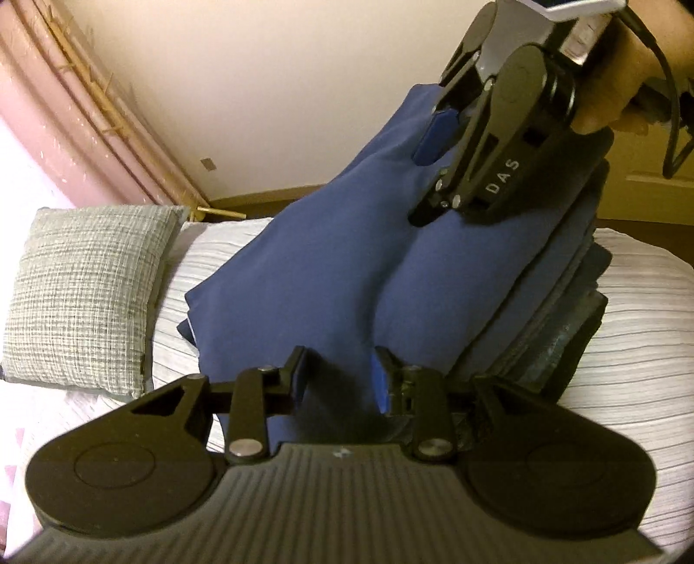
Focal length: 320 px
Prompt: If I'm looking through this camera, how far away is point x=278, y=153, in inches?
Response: ~52.1in

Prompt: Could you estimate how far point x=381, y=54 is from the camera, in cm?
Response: ~86.2cm

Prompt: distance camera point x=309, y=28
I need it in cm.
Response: ~82.3cm

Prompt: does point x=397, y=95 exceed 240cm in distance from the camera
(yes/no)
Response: no

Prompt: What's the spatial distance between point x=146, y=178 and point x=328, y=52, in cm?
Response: ~84.9cm

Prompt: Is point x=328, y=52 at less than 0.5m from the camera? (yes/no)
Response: no

